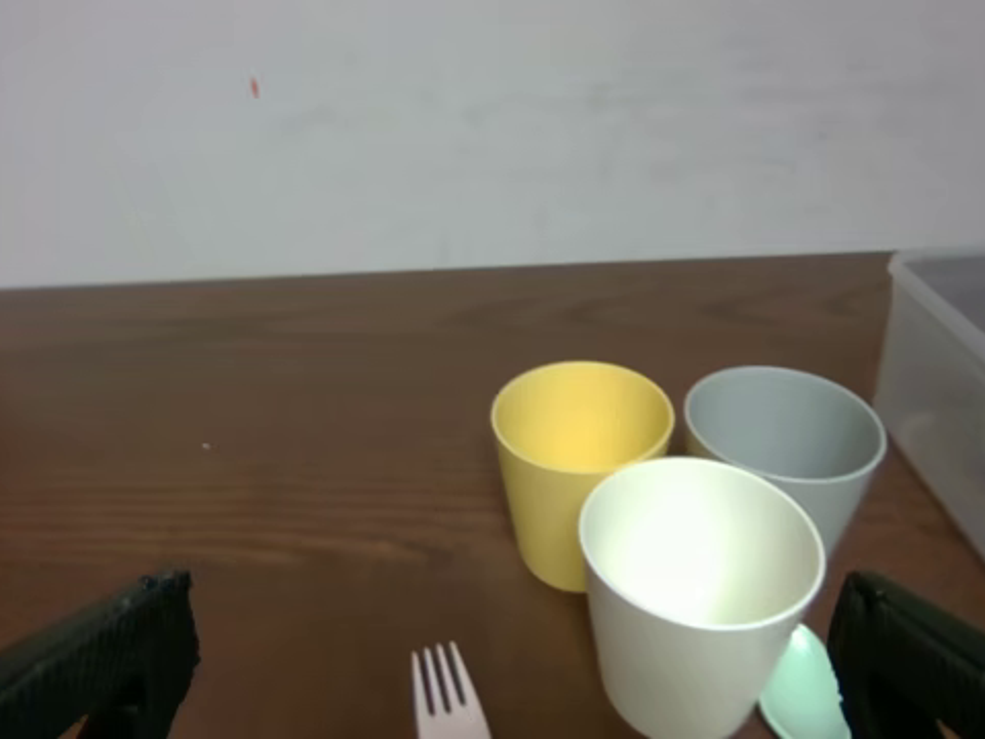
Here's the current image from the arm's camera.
Could you tell me how far to the left or right the container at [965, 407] is from the fingers in m? 0.209 meters right
gripper pushed 0.1 meters where it points... still short of the container? yes
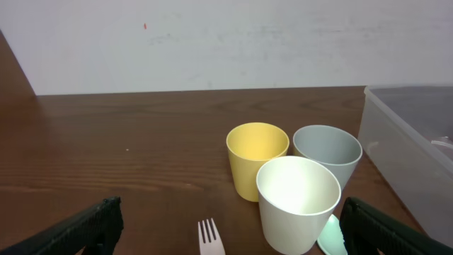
Could you tell me how far to the left or right the container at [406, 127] is from the fingers in m? 0.205 meters right
gripper pushed 0.3 meters where it points... still short of the container? no
